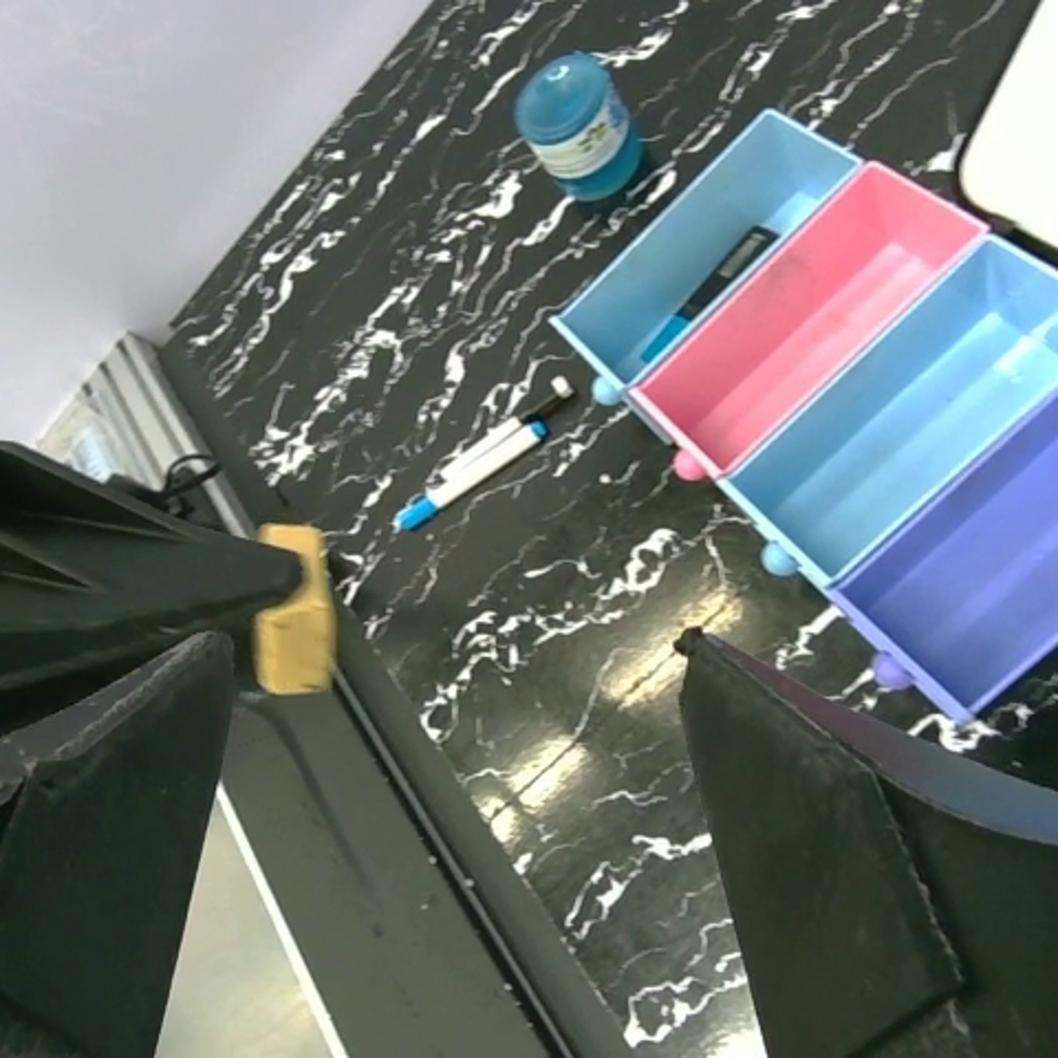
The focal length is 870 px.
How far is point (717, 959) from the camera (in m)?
0.439
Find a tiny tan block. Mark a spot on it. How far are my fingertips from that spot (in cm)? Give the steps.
Where the fingertips would meet: at (450, 651), depth ≈ 14.9 cm
Tiny tan block: at (292, 629), depth ≈ 17.1 cm
Ahead = object depth − fingertip depth = 17.1 − 14.9 = 2.2 cm
Right of the fingertips ≈ -3.2 cm
Down from the fingertips ≈ -0.1 cm
Straight-line distance = √(ahead² + right² + down²) = √(2.2² + (-3.2)² + (-0.1)²) = 3.9 cm
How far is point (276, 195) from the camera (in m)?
0.815
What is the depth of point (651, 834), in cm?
47.4
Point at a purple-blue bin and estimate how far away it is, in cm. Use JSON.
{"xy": [1048, 527], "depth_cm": 41.0}
